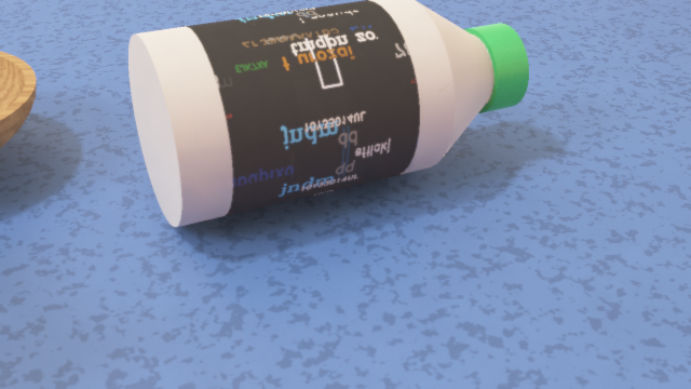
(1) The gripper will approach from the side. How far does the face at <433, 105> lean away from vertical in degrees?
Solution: Roughly 10°
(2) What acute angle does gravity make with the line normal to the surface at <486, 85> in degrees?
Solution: Roughly 86°
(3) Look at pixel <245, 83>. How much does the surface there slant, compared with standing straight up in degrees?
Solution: Roughly 42°
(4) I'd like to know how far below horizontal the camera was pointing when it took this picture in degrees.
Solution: Roughly 31°
